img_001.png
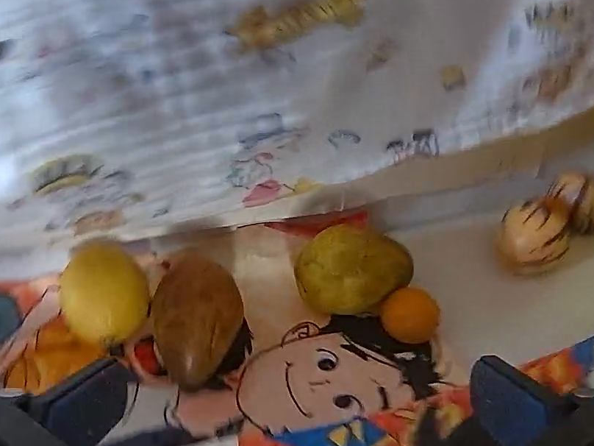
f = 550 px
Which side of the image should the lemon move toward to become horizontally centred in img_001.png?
right
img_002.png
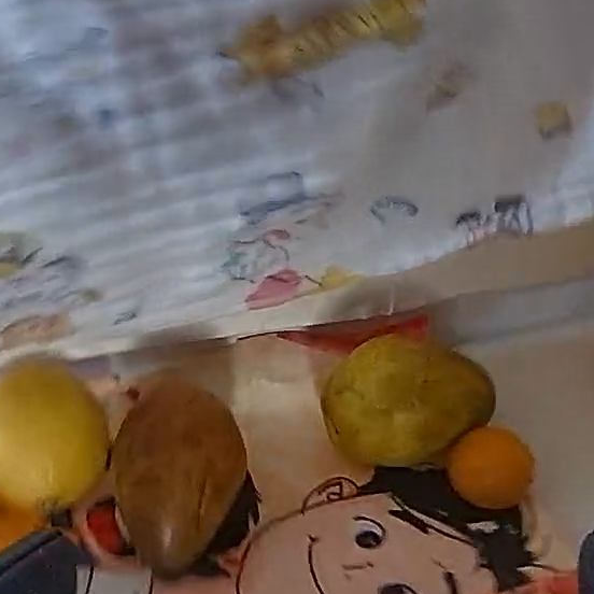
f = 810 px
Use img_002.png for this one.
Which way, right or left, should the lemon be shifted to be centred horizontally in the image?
right
